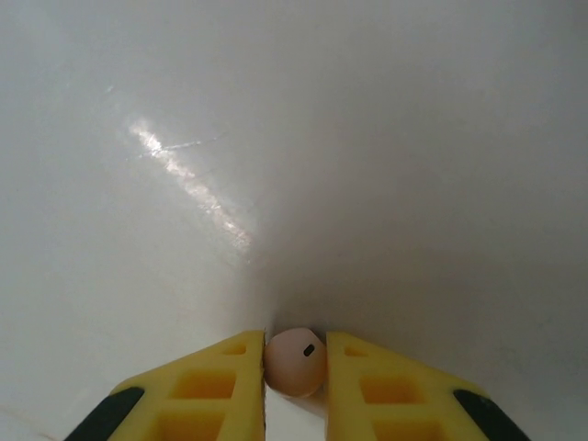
[request] Tell me the distance between the camera and the point at (166, 395). [mm] Tell me briefly.
[reply] I'd estimate 62 millimeters.
[request] If you measured from the camera, would the point at (198, 176) or the point at (567, 49) be closer? Tell me briefly.
[reply] The point at (567, 49) is closer.
[request] How much distance separates the camera from the point at (489, 363) in mm? Tell me briefly.
[reply] The camera is 85 millimeters from the point at (489, 363).
